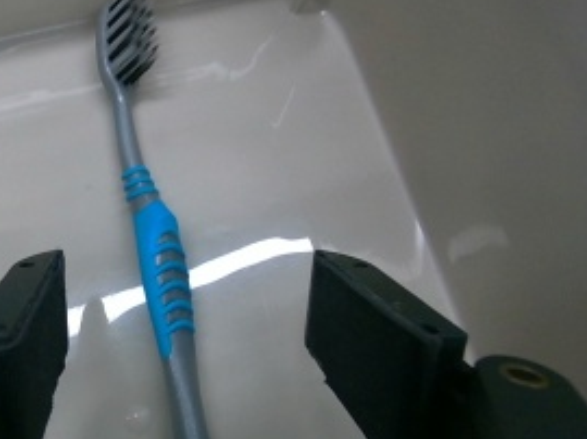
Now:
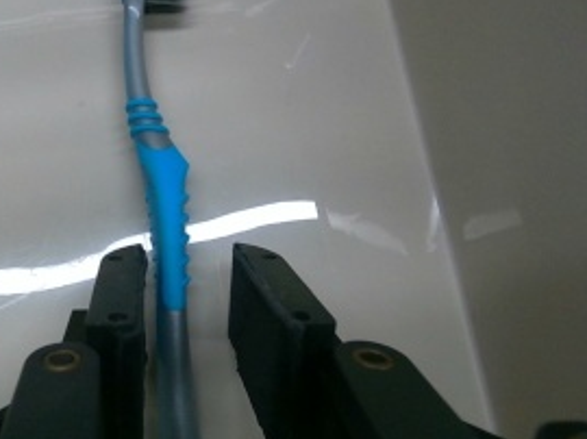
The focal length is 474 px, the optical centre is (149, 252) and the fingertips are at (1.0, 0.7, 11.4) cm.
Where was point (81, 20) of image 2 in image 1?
[74, 101]
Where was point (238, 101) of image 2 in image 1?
[225, 156]
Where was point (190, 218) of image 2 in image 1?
[185, 265]
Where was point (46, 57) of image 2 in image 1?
[44, 137]
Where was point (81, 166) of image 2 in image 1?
[82, 230]
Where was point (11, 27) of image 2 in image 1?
[9, 113]
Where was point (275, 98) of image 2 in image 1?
[260, 150]
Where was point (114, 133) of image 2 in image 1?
[109, 198]
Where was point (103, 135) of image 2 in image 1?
[100, 201]
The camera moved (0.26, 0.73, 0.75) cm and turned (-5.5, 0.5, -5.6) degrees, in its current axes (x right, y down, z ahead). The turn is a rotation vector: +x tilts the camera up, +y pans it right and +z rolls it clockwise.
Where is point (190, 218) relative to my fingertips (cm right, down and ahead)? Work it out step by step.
In image 1: (185, 265)
Lens distortion: small
Corrected for the turn = (185, 265) rotated by (5.5, -0.5, 5.6) degrees = (182, 223)
Parallax in x = 182 − 190 = -8 px, too small to triangulate
Depth by eye ≈ 11.9 cm
Right of the camera = (x − centre x) × depth / focal length = (190 − 149) × 11.9 / 474 = 1.0 cm
Down from the camera = (y − centre y) × depth / focal length = (218 − 252) × 11.9 / 474 = -0.9 cm
From the fingertips = (right, down, depth) − fingertips = (1.0, -0.9, 11.9) − (1.0, 0.7, 11.4) = (0.0, -1.6, 0.5) cm
Would closing now pinch that exact spot? maybe
